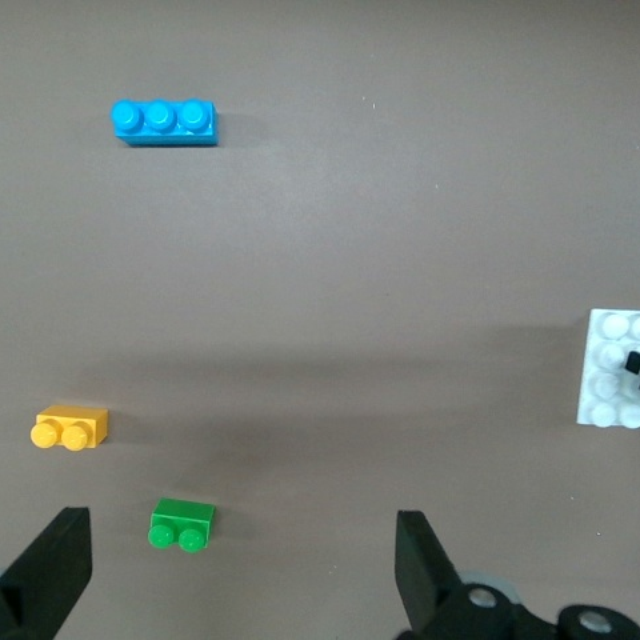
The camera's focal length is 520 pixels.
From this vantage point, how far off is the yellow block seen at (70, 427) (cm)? 52.4
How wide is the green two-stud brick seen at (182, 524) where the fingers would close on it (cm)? 6.5
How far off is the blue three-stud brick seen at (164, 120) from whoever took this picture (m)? 0.480
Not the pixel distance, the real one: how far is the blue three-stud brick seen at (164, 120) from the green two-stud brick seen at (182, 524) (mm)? 407
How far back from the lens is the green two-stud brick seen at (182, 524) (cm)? 54.4
